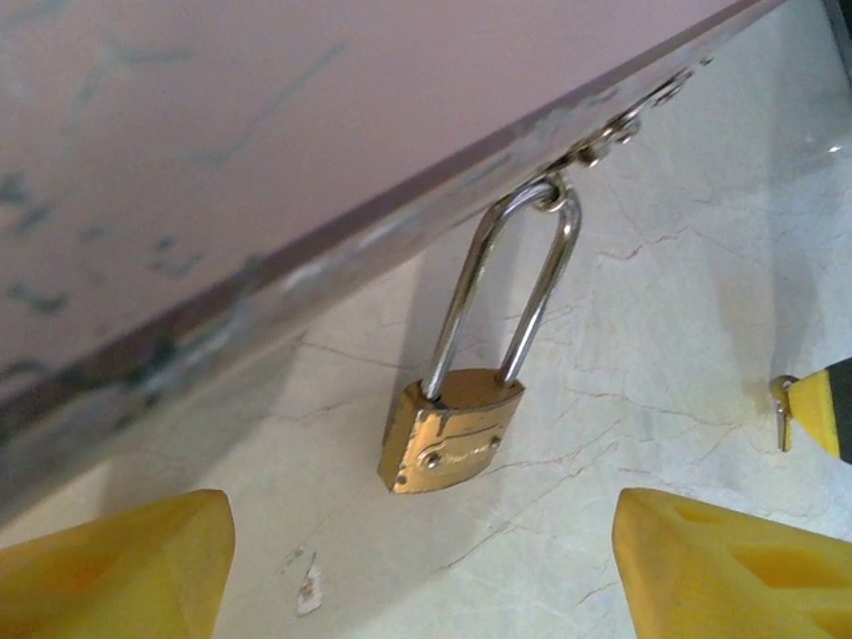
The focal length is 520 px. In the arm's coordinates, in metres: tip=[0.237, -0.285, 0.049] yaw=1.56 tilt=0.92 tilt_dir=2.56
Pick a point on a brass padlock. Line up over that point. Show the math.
Brass padlock: at (445, 433)
Where the gripper would land: (344, 509)
Error right in the image ~ 0.012 m
Error up in the image ~ 0.016 m
Image right, in the arm's axes = (cos(yaw), sin(yaw)) = (cos(1.56), sin(1.56)) = (0.011, 1.000)
Image up, in the arm's axes = (-sin(yaw), cos(yaw)) = (-1.000, 0.011)
Move = error right * image right + error up * image up = 0.012 * (0.011, 1.000) + 0.016 * (-1.000, 0.011) = (-0.016, 0.012) m
New position = tip + move = (0.237, -0.285) + (-0.016, 0.012) = (0.221, -0.273) m
Length of the move = sqrt((-0.016)**2 + 0.012**2) = 0.02000 m
Lined up before moving (within 0.02 m)? 0.02000 >= 0.02, so no
